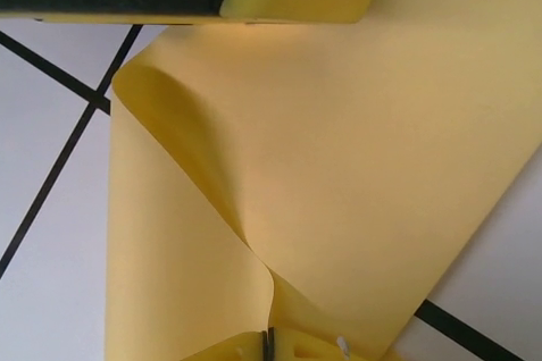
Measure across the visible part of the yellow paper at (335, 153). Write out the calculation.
True span ≈ 10.0 cm
Edges: (111, 153), (532, 153)
Span in the image = 532 − 111 = 421 px
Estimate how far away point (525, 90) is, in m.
0.086
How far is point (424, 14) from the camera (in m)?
0.095
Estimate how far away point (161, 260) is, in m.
0.109
